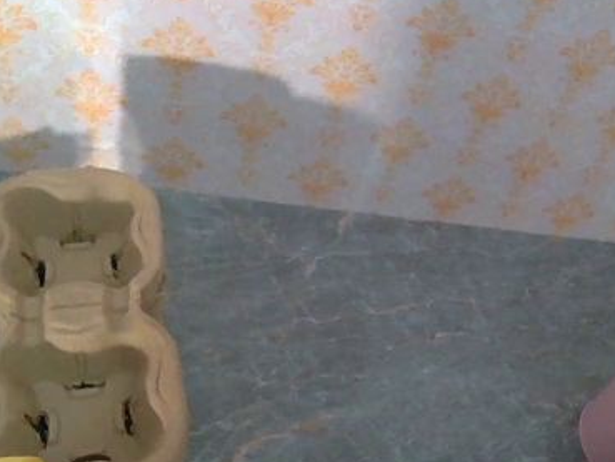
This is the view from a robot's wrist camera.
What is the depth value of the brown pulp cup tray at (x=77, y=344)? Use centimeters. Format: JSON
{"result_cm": 38.1}
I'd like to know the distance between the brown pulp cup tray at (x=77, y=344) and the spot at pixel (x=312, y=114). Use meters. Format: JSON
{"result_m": 0.321}
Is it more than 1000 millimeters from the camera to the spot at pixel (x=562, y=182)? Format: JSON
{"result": false}
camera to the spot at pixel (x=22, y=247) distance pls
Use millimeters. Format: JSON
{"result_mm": 426}
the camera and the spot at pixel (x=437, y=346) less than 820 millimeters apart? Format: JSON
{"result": true}
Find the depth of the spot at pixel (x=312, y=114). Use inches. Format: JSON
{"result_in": 24.2}
